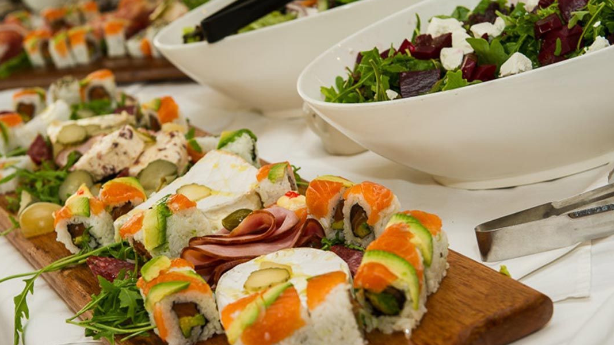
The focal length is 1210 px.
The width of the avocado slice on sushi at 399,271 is 0.012 m.
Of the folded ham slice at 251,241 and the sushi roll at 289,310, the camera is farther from the folded ham slice.
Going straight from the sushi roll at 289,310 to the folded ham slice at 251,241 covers 0.087 m.
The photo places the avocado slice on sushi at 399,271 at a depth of 0.504 m.
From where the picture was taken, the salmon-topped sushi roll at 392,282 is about 0.504 m away.
